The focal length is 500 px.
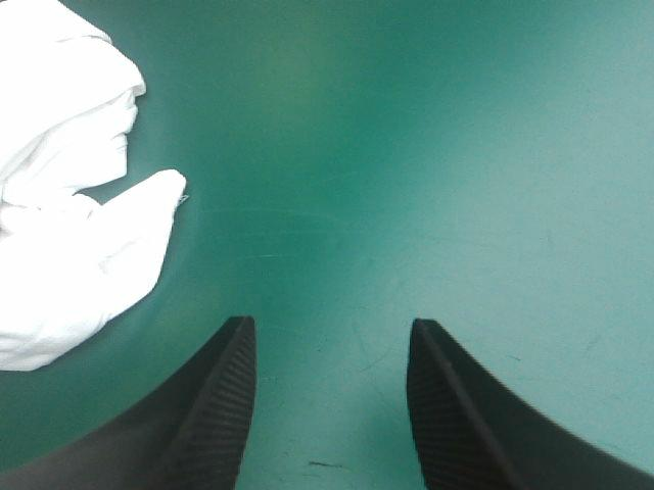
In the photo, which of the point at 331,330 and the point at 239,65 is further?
the point at 239,65

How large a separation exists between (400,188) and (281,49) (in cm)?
13.1

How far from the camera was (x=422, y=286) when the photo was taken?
0.882 feet

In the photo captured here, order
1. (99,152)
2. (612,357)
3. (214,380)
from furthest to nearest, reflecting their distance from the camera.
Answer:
(99,152) → (612,357) → (214,380)

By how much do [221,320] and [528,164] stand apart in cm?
19.2

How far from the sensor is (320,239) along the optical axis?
289 mm

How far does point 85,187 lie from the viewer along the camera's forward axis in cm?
31.4

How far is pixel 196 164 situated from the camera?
31.9cm

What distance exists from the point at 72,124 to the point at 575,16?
313 millimetres

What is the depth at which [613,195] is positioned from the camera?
270 mm

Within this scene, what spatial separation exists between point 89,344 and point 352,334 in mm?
150

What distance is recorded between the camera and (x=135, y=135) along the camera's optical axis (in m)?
0.334

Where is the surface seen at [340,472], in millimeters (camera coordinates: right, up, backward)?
(7, -121, -245)

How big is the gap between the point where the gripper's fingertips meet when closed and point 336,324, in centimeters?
15.0

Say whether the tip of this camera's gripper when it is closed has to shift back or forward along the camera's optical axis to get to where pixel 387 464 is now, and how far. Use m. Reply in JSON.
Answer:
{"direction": "forward", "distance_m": 0.121}

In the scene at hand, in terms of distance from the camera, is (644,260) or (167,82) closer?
(644,260)

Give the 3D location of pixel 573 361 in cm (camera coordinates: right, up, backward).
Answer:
(12.0, -6.8, -24.6)

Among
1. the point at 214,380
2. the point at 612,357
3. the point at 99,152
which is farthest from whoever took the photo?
the point at 99,152

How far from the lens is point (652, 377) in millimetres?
238

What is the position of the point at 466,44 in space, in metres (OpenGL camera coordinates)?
(0.088, 0.111, -0.319)

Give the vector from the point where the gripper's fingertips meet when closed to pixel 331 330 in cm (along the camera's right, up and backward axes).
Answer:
(0.2, -2.6, -14.7)

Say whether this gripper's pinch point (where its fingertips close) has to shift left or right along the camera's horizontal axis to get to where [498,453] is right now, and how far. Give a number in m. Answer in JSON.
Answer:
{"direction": "right", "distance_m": 0.022}

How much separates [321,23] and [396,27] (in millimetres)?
51

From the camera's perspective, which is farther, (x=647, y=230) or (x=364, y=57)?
(x=364, y=57)

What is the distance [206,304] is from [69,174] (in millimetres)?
116

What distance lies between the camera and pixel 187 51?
0.353 meters

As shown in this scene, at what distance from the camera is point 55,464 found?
0.063 metres
